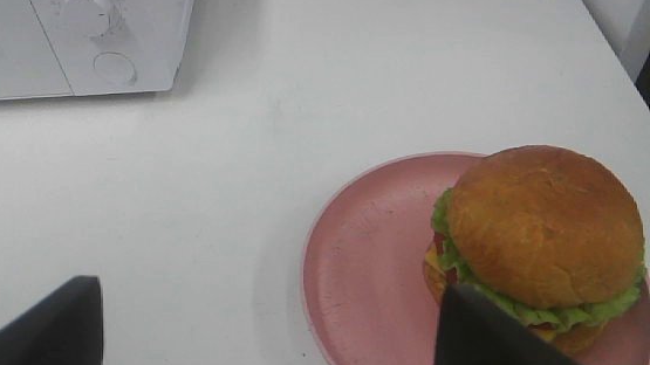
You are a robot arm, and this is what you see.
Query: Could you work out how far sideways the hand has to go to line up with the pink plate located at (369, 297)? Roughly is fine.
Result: 65 mm right.
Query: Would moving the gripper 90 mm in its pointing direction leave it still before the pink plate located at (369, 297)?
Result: Yes.
